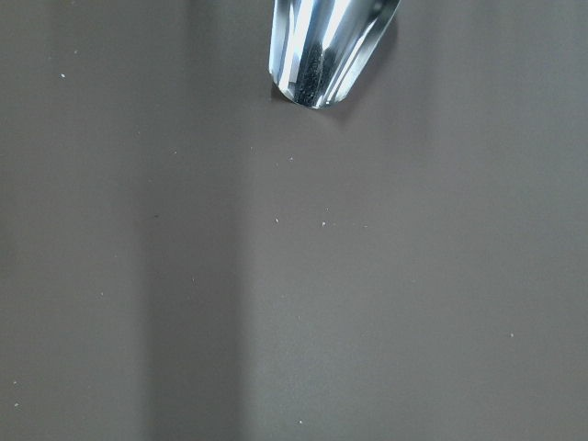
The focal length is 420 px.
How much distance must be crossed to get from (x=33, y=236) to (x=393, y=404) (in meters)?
0.355

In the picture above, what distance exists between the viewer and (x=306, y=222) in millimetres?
371

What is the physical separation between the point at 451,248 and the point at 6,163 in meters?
0.399

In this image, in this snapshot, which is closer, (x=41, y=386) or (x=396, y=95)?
(x=396, y=95)

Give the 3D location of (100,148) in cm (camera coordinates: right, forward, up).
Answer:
(-17.1, 37.3, 6.2)

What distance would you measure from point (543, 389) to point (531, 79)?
0.269 m

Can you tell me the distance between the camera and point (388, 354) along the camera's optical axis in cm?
37.5

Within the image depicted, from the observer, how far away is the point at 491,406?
0.375m

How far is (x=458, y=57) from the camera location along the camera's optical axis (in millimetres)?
359

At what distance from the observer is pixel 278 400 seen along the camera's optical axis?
0.381 meters

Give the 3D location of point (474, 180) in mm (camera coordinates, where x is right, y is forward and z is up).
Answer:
(154, 365, 33)

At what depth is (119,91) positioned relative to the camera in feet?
1.213

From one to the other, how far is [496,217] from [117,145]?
33.6 centimetres

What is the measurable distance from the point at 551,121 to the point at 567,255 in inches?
4.56

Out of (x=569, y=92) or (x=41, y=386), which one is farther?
(x=41, y=386)

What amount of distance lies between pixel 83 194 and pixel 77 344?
135 mm

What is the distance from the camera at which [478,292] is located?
0.370 m

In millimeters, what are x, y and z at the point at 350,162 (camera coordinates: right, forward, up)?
(48, 367, 49)

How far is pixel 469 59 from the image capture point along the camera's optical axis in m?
0.359

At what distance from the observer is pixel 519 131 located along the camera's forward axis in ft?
1.185
